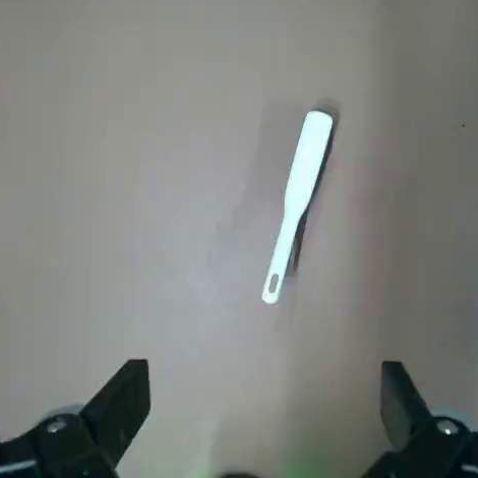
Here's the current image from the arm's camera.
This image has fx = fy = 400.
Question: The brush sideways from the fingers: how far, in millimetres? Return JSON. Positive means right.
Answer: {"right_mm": 11}

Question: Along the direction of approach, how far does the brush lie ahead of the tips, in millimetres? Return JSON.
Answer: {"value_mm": 426}

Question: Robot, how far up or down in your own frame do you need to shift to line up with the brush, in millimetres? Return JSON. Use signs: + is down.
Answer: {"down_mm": -46}

